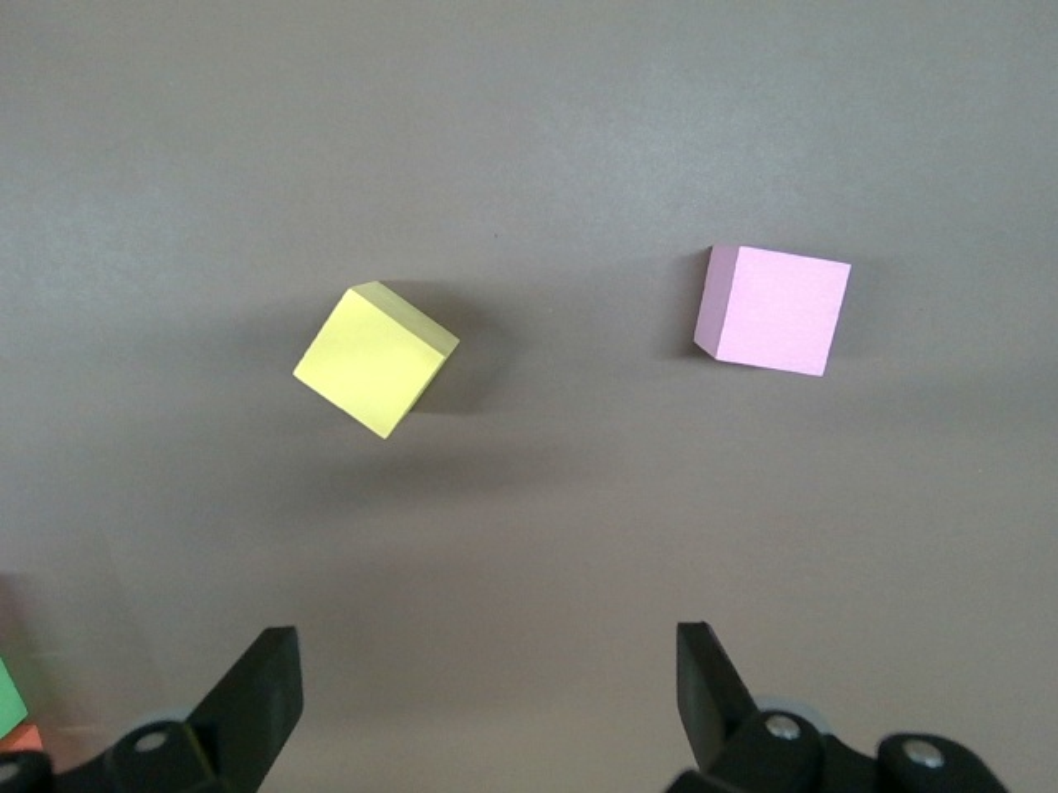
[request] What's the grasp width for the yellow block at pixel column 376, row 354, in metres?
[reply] 0.063 metres
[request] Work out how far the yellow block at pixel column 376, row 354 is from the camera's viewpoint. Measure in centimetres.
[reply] 34.8 centimetres
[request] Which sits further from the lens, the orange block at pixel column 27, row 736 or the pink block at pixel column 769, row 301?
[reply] the orange block
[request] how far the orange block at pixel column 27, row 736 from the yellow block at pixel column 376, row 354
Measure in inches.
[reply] 17.2 inches
